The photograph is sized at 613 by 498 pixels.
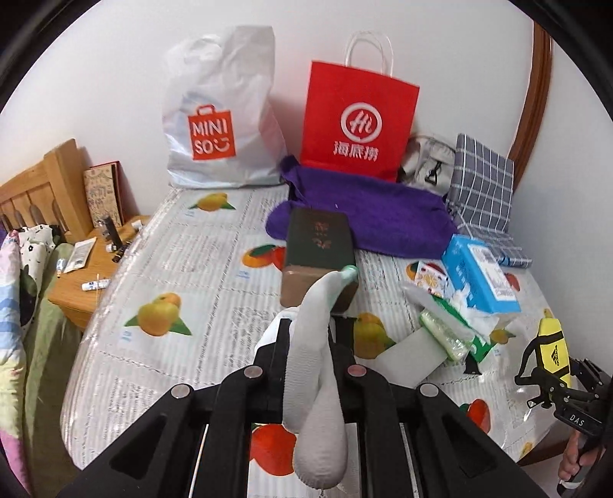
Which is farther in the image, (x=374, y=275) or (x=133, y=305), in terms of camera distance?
(x=374, y=275)

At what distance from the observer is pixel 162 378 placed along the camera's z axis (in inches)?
7.39

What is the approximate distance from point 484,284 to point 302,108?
520 mm

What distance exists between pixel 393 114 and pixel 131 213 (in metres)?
0.825

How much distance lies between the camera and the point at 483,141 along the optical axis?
0.493 metres

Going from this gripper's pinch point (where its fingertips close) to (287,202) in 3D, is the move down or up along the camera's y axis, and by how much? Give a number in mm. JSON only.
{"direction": "up", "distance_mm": 133}

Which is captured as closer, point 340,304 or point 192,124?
point 340,304

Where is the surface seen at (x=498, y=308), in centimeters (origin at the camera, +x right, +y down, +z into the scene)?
(26.8, 5.7, 23.4)

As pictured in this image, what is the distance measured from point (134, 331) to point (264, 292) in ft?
0.556

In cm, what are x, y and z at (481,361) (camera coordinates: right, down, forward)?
(22.7, 12.2, 21.7)

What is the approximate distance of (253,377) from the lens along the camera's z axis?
7.7cm

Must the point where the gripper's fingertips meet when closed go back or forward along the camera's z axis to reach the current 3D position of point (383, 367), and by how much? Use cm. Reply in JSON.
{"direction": "forward", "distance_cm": 6.8}

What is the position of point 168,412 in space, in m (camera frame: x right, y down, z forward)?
(-0.041, 0.044, 0.053)

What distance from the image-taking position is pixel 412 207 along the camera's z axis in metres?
0.479

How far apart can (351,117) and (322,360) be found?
0.462 m

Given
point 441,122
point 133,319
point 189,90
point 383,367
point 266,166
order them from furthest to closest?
1. point 441,122
2. point 266,166
3. point 189,90
4. point 133,319
5. point 383,367

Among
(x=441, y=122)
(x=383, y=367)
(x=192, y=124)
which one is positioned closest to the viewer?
(x=383, y=367)

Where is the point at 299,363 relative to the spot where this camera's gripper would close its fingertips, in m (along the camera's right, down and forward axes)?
(-0.001, 0.000, -0.051)

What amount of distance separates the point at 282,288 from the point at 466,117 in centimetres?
69.9

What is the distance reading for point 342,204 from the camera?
1.456 ft

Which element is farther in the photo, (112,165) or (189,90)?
(112,165)

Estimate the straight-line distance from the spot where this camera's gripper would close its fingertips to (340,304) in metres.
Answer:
0.143

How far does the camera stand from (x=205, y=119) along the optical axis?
31.2 cm

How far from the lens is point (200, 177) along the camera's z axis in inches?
16.31

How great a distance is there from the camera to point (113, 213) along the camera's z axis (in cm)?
56.2

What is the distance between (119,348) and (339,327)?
26.0 centimetres

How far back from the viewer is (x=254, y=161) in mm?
396
